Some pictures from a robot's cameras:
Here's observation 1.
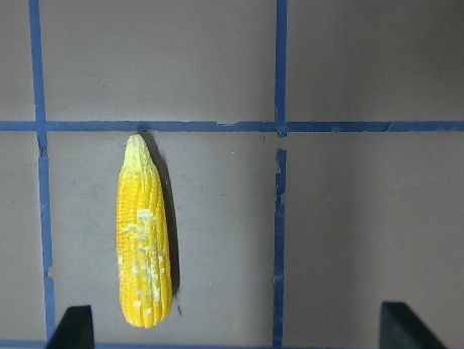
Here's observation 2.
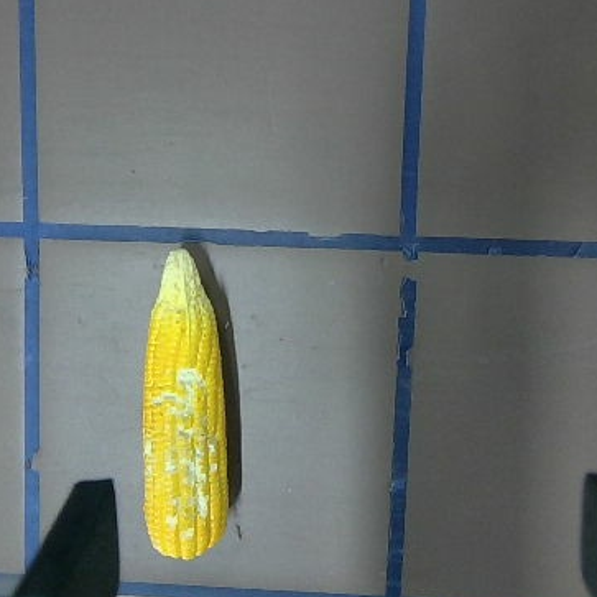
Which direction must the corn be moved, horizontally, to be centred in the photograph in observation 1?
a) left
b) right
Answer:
b) right
